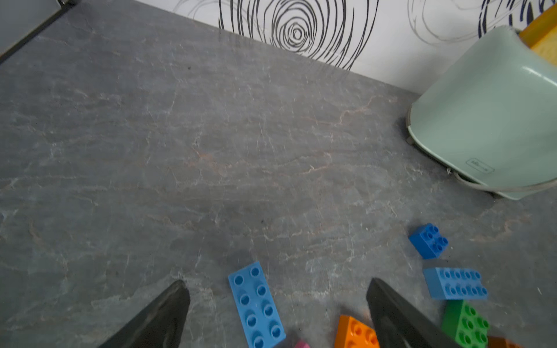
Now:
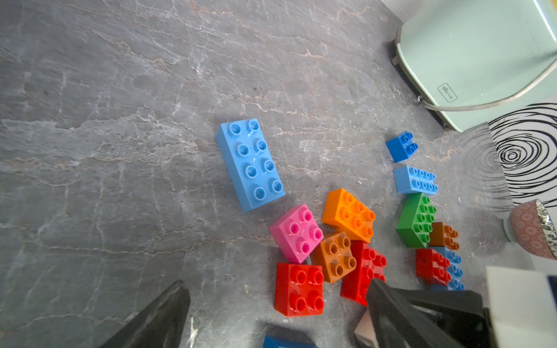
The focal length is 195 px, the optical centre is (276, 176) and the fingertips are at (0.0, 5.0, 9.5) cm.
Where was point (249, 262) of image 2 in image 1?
out of view
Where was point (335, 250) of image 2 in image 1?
out of view
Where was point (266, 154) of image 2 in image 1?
[267, 296]
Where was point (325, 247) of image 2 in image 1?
out of view
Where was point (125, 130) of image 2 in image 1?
[161, 290]
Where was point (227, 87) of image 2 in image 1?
[238, 227]
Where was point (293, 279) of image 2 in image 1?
out of view
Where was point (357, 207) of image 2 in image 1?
[368, 341]
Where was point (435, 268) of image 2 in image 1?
out of view
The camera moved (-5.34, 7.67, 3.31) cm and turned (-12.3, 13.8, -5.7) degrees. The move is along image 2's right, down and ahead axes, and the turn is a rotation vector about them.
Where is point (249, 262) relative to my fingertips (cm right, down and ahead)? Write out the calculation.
In image 1: out of view, so can't triangulate
Depth ≈ 14.7 cm
Right of the camera ≈ -2.0 cm
Down from the camera ≈ 6.1 cm
Offset = (right, down, depth) - fingertips = (-2.0, 6.1, 14.7) - (0.0, 5.0, 9.5) = (-2.0, 1.1, 5.2) cm
Between the fingers? no
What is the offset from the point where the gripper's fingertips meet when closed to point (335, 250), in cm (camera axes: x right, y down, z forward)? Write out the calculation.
In image 1: out of view, so can't triangulate
Depth ≈ 16.2 cm
Right of the camera ≈ 4.9 cm
Down from the camera ≈ 5.8 cm
Offset = (right, down, depth) - fingertips = (4.9, 5.8, 16.2) - (0.0, 5.0, 9.5) = (4.9, 0.8, 6.7) cm
Between the fingers? no
